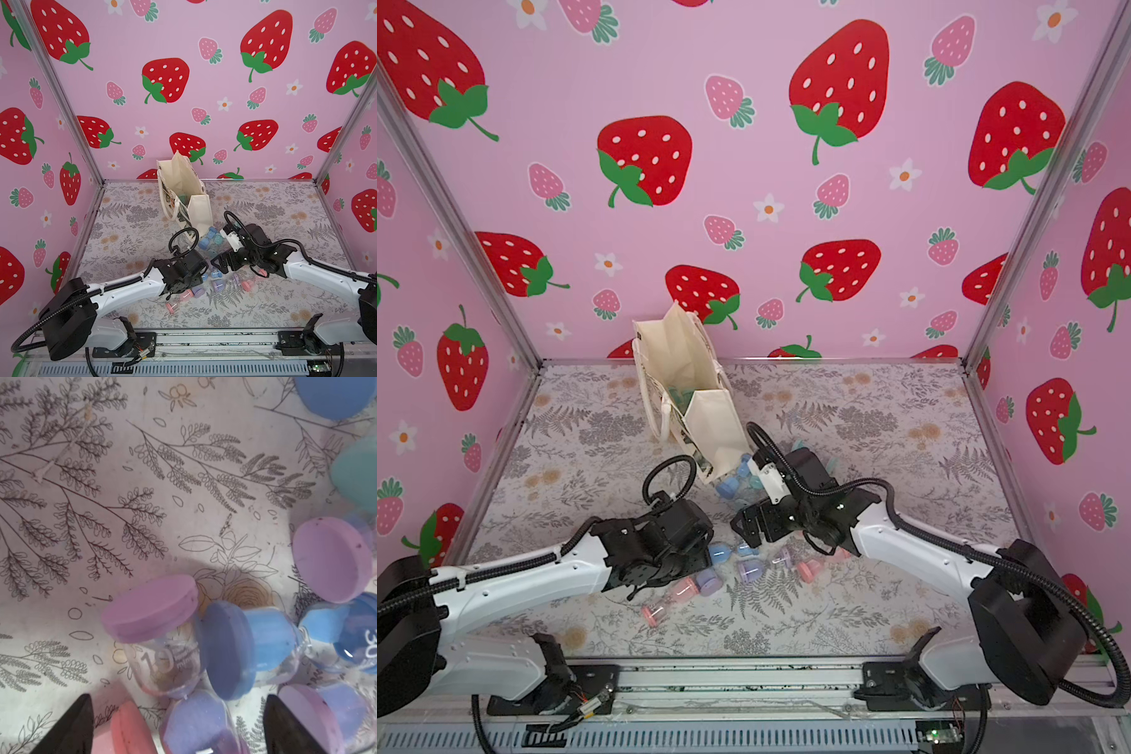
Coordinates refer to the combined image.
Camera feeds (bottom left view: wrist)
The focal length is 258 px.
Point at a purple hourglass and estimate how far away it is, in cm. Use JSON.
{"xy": [200, 737], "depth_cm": 11.8}
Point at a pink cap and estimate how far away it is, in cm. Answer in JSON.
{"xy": [130, 736], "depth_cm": 11.8}
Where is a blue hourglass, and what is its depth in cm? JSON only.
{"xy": [268, 633], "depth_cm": 11.9}
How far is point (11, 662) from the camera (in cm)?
12.2
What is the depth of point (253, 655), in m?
0.114
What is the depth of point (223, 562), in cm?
14.4
